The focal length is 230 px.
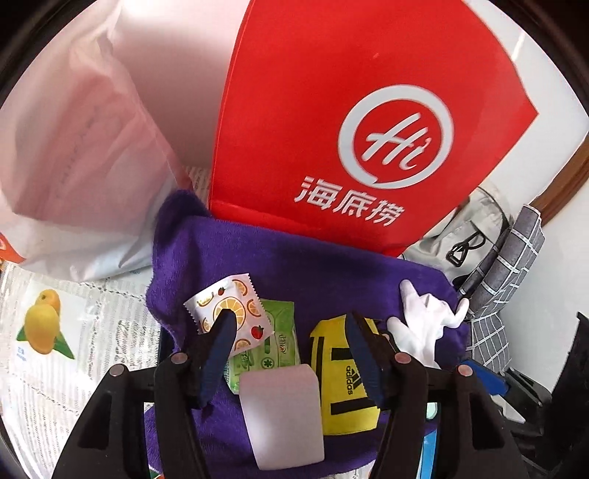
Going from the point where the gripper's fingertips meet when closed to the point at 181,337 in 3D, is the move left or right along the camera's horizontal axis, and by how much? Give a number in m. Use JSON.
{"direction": "left", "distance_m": 0.073}

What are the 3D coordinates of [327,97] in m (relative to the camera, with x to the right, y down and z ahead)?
(0.020, -0.087, 0.101)

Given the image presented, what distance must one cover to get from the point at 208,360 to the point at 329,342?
0.12 metres

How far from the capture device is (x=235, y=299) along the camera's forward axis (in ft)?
0.55

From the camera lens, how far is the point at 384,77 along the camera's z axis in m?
0.09

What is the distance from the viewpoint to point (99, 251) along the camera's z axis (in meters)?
0.12

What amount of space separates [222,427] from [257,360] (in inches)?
2.59

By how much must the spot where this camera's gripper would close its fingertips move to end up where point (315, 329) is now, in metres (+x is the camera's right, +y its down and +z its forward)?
(0.021, 0.028, 0.056)

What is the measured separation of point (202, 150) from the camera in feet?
0.76

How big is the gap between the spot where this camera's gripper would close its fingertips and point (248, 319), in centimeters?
4.3

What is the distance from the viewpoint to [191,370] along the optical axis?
2.70 inches

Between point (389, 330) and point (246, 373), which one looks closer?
point (246, 373)

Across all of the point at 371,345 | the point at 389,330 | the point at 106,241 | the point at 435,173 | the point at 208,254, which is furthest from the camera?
the point at 389,330

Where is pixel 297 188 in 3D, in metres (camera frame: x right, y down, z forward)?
(0.005, -0.050, 0.163)

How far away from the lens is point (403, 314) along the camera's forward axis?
9.96 inches

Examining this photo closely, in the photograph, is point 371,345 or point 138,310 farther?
point 138,310

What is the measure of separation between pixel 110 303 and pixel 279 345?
15.1 cm

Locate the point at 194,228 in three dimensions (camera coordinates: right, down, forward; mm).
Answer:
(-80, -23, 175)

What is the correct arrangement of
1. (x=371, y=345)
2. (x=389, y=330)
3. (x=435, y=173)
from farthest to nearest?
1. (x=389, y=330)
2. (x=435, y=173)
3. (x=371, y=345)

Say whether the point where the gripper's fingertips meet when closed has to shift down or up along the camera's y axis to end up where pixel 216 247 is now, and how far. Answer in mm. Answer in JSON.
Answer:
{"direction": "up", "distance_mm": 42}

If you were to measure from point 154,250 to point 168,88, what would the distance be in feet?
0.56

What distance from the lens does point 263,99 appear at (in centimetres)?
10.3

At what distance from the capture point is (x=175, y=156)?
0.15 meters

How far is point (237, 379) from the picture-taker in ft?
0.46

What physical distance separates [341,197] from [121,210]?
0.16 meters

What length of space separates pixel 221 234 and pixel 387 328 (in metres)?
0.20

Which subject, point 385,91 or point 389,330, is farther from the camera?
point 389,330
